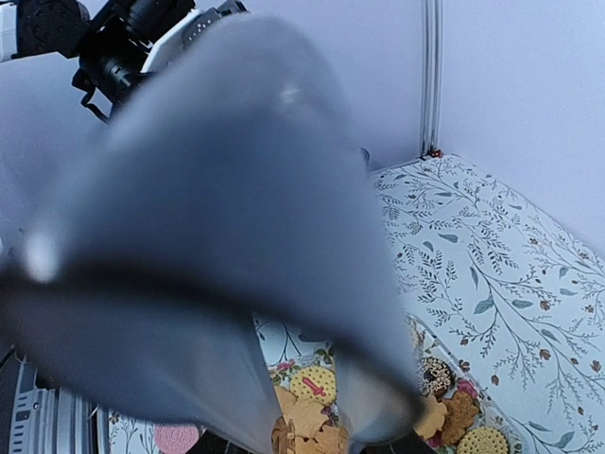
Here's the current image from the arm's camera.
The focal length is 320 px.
Is the spot at <486, 413> farther from the camera than the spot at <480, 219>, or is it the other way around? spot at <480, 219>
How far back from the lens is the spot at <450, 170>, in centimeters? Roughly is fine. Number only. 60
Please estimate how far the spot at <569, 200> lies from the spot at <417, 211>. Measure in centimeters. Roughly is fine. Number only. 27
Depth of the spot at <569, 200> from the viewer, in centimeters? Roughly is fine. Number only. 40
The spot at <417, 211> vs the spot at <565, 361>, which is nearer the lens? spot at <565, 361>
